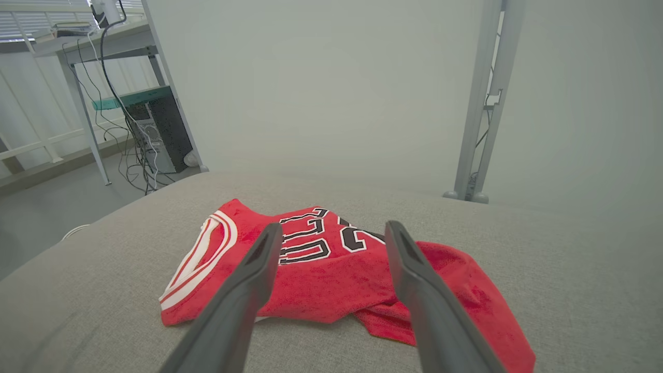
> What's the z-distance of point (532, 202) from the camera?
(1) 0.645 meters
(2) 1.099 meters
(1) 0.645 meters
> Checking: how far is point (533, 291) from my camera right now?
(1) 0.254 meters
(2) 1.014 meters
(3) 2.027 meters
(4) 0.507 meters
(1) 0.254 meters
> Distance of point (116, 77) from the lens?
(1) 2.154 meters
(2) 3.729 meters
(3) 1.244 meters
(1) 2.154 meters
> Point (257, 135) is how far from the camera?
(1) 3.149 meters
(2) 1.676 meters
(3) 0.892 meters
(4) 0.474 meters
(3) 0.892 meters
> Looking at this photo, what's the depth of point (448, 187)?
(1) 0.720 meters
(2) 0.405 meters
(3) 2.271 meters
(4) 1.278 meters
(1) 0.720 meters
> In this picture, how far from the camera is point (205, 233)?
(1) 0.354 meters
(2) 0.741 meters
(1) 0.354 meters
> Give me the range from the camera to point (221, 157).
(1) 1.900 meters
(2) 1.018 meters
(2) 1.018 meters
